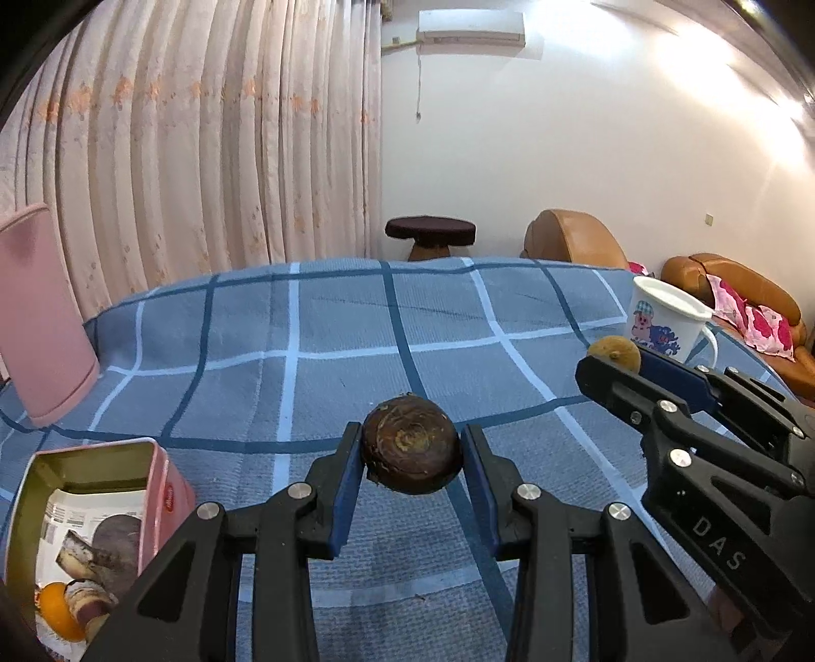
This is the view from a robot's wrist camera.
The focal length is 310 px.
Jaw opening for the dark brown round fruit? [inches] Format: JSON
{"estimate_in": 1.4}

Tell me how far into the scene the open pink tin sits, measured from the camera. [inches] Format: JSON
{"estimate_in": 4.6}

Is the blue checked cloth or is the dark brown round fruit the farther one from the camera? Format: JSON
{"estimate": "blue checked cloth"}

